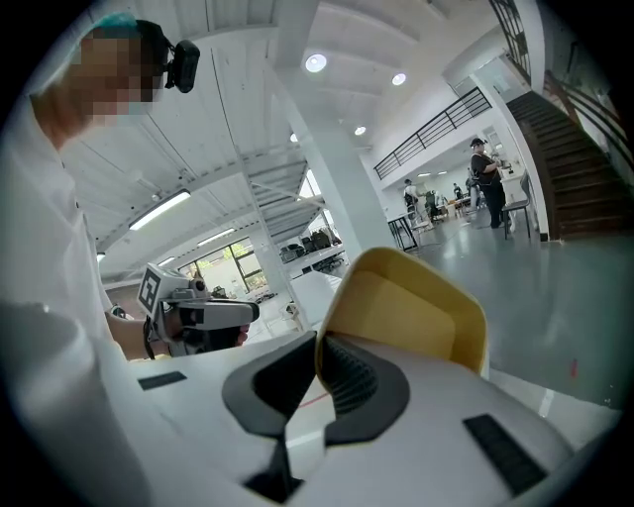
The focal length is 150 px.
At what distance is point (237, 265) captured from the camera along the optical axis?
173.70 inches

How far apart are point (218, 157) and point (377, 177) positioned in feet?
19.49

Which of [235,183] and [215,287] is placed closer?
[235,183]

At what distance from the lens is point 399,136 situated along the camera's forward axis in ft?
14.33

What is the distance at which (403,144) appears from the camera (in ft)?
14.45

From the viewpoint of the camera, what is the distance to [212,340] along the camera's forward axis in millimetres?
162

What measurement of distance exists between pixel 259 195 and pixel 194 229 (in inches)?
132.38

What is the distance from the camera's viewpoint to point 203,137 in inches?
49.73

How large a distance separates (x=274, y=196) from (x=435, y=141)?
219.28 inches

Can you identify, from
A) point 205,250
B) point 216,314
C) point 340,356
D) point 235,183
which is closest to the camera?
point 340,356

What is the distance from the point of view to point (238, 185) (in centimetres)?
265.9

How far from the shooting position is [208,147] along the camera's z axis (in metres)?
1.45

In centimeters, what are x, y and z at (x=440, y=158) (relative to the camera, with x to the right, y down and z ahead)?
(414.0, -330.4, 372.7)

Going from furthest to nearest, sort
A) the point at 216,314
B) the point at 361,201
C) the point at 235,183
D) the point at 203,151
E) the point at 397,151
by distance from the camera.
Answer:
the point at 397,151 → the point at 235,183 → the point at 203,151 → the point at 361,201 → the point at 216,314

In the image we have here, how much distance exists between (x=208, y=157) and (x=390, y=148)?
6283 mm

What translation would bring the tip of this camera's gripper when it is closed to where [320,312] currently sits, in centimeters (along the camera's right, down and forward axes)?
(2.0, 40.3, 104.7)

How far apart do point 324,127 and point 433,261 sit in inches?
87.67

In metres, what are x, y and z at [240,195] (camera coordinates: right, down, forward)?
(-1.794, -1.372, 3.048)

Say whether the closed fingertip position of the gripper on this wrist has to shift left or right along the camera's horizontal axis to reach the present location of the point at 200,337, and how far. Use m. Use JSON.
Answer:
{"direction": "left", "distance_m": 0.153}

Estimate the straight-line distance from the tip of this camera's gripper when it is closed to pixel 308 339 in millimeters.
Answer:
13

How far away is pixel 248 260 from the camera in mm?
4513

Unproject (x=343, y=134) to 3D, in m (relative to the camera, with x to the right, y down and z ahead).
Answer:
(0.158, -0.788, 0.806)

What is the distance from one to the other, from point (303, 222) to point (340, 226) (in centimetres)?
92.5

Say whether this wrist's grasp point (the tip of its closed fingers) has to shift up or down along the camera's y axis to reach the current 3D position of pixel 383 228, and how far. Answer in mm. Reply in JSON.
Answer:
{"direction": "up", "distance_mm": 219}

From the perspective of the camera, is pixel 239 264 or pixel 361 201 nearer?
pixel 361 201

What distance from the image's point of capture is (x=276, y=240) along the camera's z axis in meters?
2.14

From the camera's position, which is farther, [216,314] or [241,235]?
[241,235]
